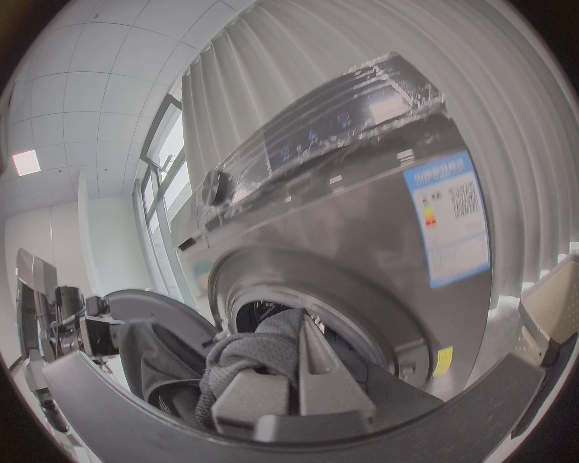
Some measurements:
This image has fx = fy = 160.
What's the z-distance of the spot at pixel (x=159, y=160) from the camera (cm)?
217.9 centimeters

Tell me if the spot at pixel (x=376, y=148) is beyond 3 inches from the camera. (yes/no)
Yes

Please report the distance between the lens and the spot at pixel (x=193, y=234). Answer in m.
0.286 meters

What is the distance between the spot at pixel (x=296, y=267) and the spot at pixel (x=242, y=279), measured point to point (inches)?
4.7 inches

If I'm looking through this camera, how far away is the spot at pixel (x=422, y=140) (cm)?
9.4 centimeters

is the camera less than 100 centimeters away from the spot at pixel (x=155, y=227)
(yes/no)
No

